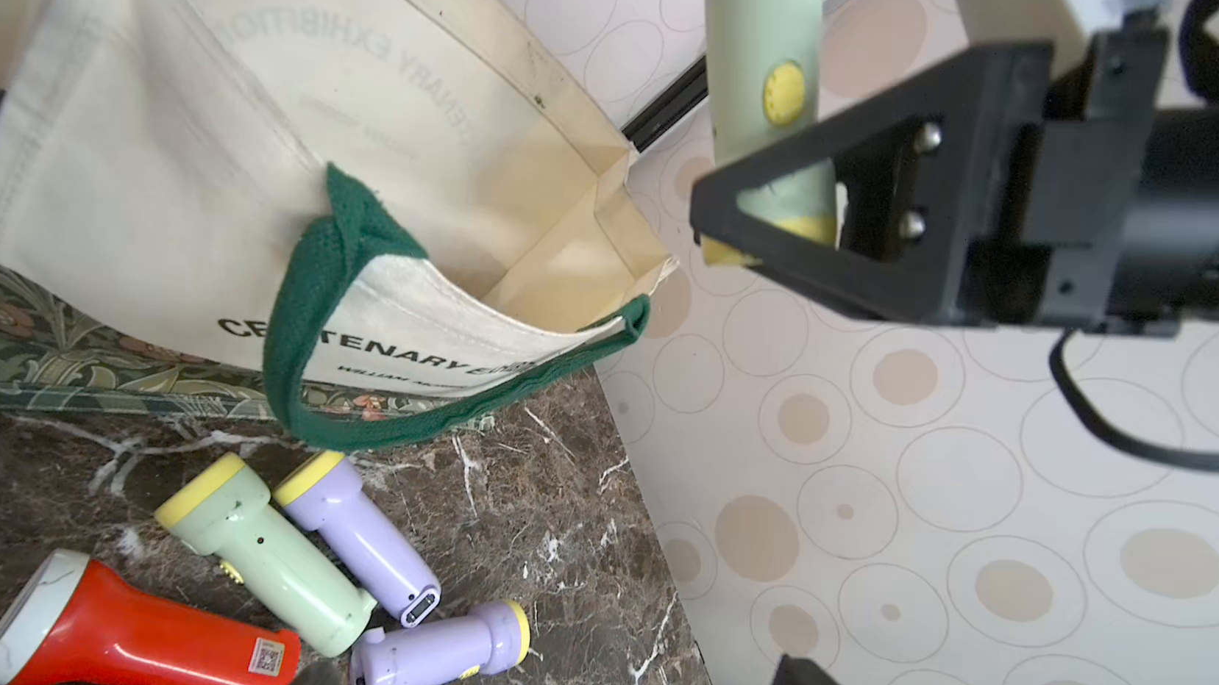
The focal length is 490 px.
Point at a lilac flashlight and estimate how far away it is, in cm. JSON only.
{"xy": [324, 503], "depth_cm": 29.6}
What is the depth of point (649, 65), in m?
0.619
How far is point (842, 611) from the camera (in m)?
0.589
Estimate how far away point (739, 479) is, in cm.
65.6
